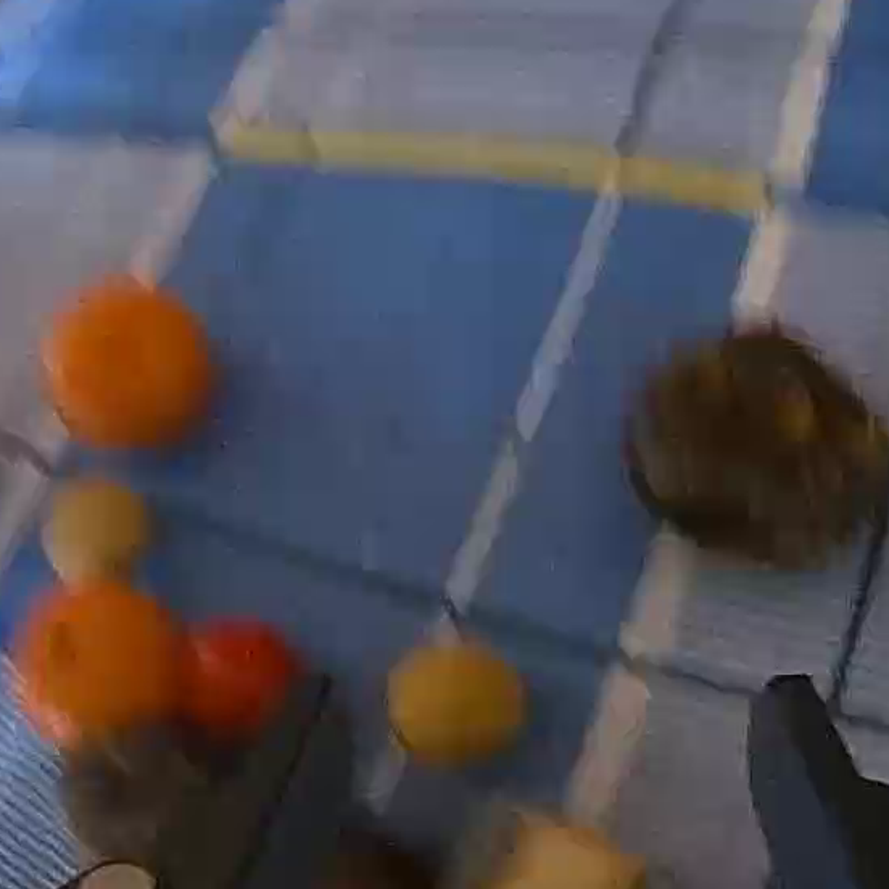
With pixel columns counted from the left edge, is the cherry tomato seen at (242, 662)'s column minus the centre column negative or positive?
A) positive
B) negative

B

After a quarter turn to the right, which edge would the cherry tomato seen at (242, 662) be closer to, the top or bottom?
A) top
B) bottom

A

